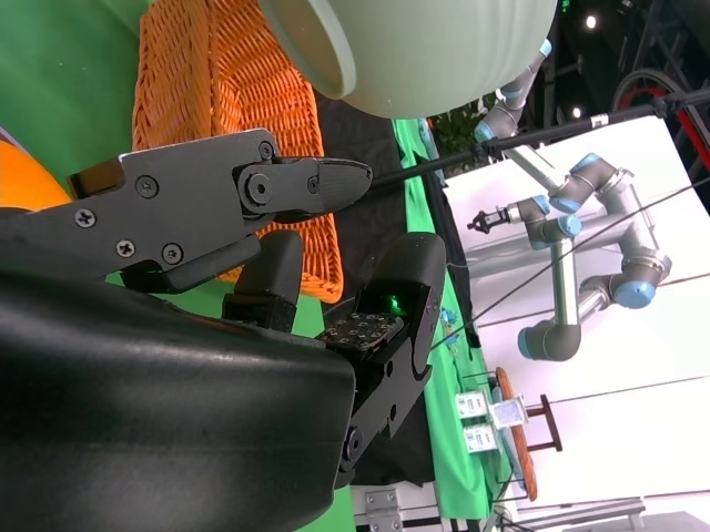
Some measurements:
Need depth of the spot at pixel column 244, row 114 from the camera. (in centimeters) Answer: 45
Need depth of the spot at pixel column 375, row 32 from the camera. (in centimeters) Answer: 23
Need depth of the spot at pixel column 609, row 374 from the camera. (in centimeters) Answer: 181
Need depth of the spot at pixel column 203, row 467 from the camera. (in centimeters) Answer: 7
Need depth of the spot at pixel column 513, row 408 from the camera. (in centimeters) Answer: 80
